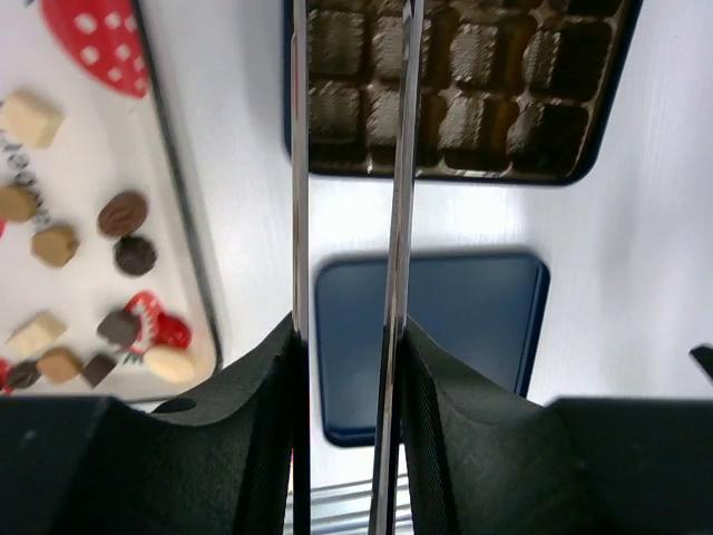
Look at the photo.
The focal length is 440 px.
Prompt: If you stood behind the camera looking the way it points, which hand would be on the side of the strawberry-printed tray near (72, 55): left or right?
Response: Left.

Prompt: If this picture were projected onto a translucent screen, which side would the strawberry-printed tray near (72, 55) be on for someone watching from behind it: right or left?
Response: Right.

